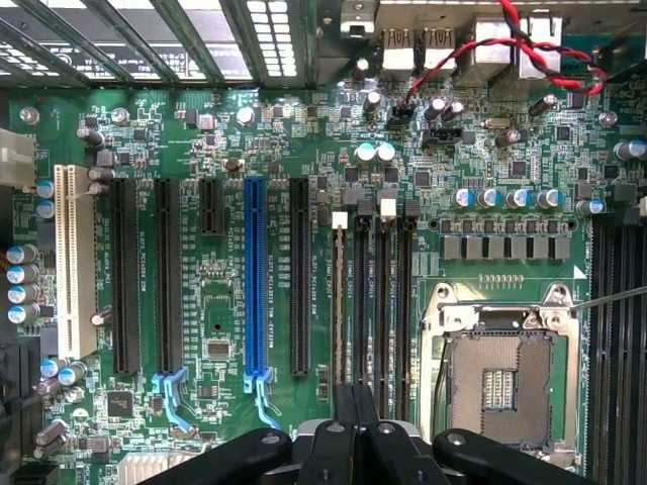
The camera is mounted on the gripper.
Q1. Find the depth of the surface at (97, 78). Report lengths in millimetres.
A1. 178mm

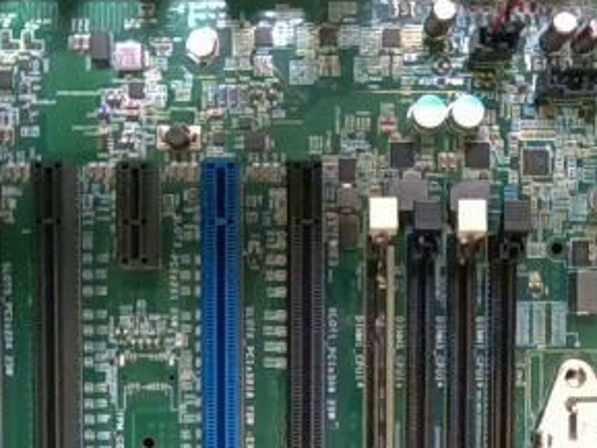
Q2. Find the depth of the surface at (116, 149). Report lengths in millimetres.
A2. 209mm

